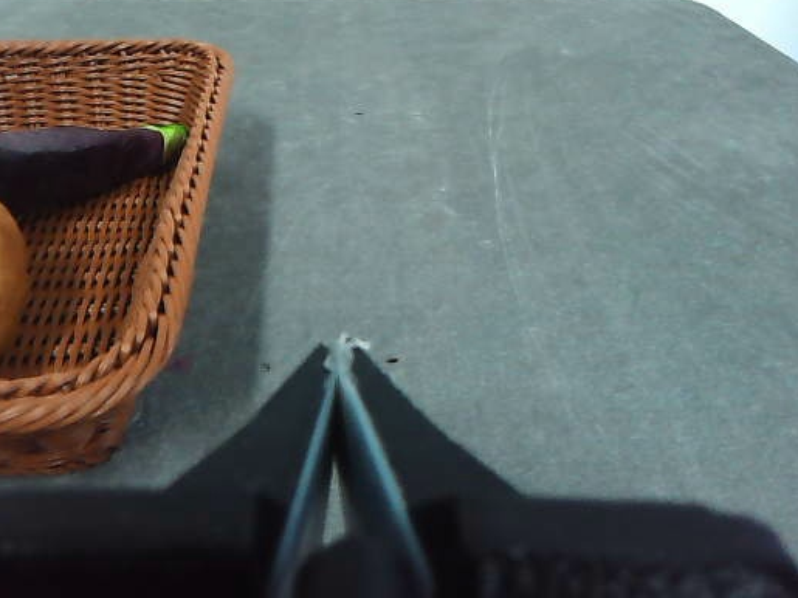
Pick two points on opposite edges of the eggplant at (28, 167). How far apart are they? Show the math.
Actual size: about 3.9 cm
Opposite edges: (27, 130), (31, 215)
Size in pixels = sqrt((31 - 27)^2 + (215 - 130)^2) = 85 px
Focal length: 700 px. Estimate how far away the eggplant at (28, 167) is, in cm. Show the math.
Depth = focal length * actual size / size in pixels = 700 * 3.9 / 85 = 32.1 cm
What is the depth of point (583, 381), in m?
0.288
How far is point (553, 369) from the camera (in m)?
0.294
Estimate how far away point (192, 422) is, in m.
0.268
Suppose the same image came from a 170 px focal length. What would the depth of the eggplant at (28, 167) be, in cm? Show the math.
Depth = focal length * actual size / size in pixels = 170 * 3.9 / 85 = 7.8 cm
